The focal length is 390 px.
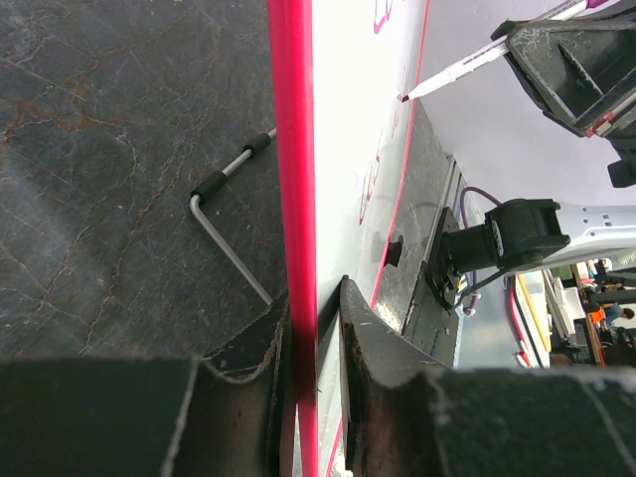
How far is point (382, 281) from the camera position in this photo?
400 mm

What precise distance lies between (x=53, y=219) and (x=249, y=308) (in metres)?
0.12

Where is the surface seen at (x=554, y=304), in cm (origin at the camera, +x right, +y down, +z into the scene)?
(80.9, 23.0, 136.1)

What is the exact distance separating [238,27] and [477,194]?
0.65 metres

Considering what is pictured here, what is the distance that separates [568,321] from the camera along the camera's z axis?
4.600ft

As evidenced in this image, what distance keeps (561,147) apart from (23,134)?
2.677 ft

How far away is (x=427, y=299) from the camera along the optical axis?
19.11 inches

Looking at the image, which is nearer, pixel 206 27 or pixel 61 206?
pixel 61 206

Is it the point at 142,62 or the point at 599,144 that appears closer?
the point at 142,62

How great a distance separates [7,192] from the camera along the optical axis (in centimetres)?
15.7

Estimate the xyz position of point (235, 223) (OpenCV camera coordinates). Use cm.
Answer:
(-5.8, -1.1, 25.5)

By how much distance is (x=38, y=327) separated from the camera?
0.15 m

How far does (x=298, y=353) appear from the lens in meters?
0.10

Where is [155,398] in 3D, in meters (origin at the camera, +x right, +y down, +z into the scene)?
(-0.014, 0.013, 0.032)

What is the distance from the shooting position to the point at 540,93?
0.27 m

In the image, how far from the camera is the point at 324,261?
0.357 ft

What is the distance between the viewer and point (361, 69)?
4.43 inches

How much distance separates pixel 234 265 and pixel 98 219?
0.274 ft

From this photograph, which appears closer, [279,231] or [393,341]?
[393,341]

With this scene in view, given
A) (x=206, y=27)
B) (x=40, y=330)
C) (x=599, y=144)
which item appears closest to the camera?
(x=40, y=330)

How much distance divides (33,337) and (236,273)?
0.367 ft

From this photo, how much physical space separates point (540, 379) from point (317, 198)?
6.3 cm

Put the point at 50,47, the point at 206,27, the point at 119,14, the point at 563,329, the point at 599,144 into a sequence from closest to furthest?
the point at 50,47, the point at 119,14, the point at 206,27, the point at 599,144, the point at 563,329
